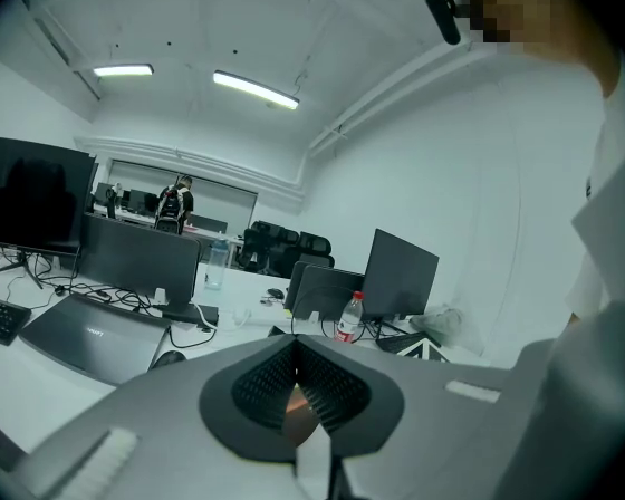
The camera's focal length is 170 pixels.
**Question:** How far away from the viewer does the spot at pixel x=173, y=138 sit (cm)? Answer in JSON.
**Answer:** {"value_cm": 228.7}

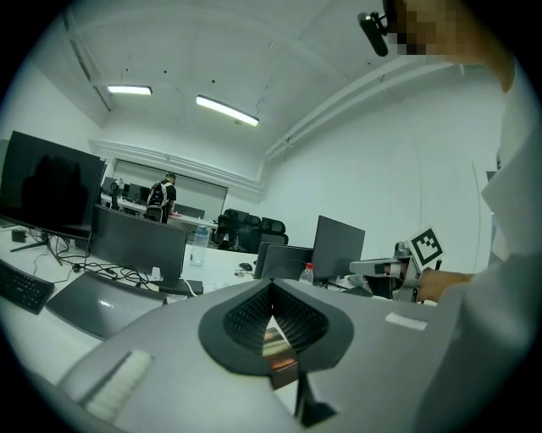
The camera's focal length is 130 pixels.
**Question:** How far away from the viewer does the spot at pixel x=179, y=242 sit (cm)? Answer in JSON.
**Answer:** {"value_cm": 47.5}

